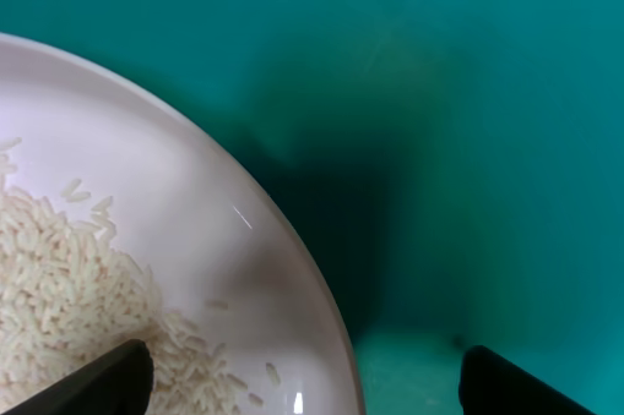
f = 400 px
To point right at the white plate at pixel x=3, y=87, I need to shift 69 mm to the left and 60 mm up.
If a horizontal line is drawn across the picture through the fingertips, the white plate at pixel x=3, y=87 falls above it.
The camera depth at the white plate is 91 mm.
